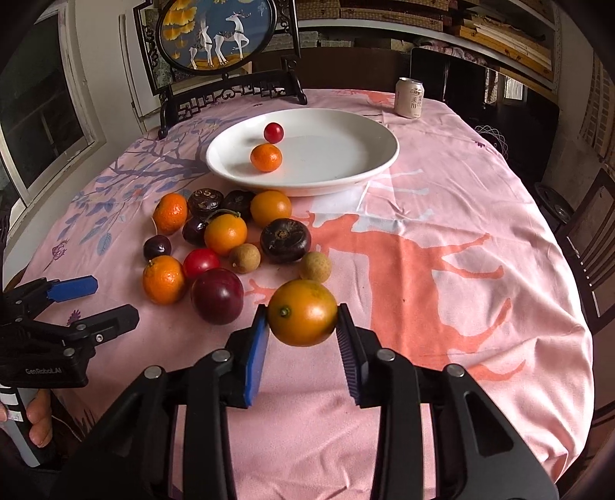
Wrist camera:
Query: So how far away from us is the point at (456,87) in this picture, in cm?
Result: 175.3 centimeters.
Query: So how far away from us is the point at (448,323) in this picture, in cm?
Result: 14.5 centimeters.
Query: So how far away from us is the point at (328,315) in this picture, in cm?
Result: 10.5 centimeters.
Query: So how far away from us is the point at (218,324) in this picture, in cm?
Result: 15.2 centimeters.
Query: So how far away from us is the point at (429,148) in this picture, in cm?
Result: 31.5 centimeters.
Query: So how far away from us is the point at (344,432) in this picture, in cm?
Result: 10.5 centimeters.
